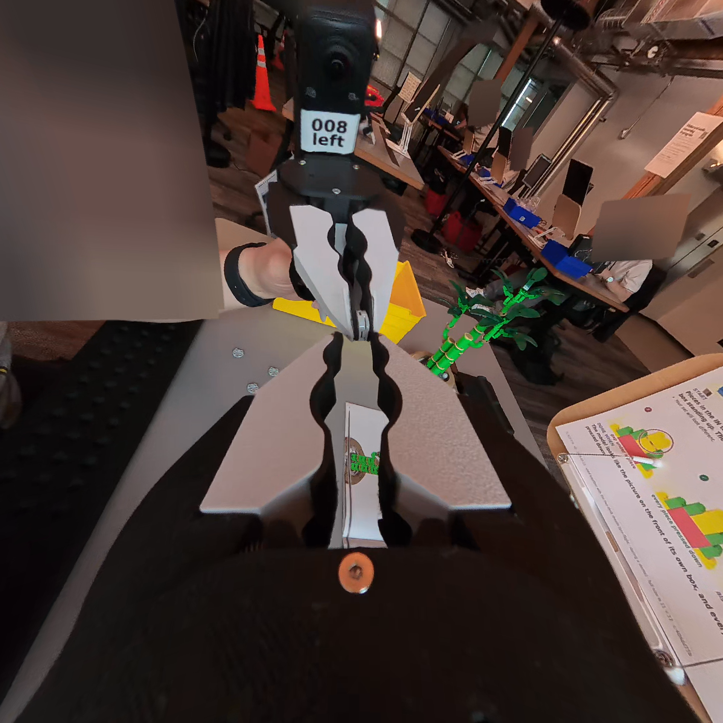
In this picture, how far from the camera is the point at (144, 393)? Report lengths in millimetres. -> Roughly 347 mm from the viewpoint.
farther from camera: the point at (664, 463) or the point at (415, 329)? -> That would be the point at (415, 329).
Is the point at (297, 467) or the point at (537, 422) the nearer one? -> The point at (297, 467) is the nearer one.
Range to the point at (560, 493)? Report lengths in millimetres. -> Close to 67 mm.
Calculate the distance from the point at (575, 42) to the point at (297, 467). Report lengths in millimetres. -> 7988 mm
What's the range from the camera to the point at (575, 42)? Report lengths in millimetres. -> Somewhere near 4966 mm.
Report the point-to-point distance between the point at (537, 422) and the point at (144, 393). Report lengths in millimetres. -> 2227 mm or so.
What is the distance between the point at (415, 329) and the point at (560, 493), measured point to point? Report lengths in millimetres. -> Somewhere around 686 mm.
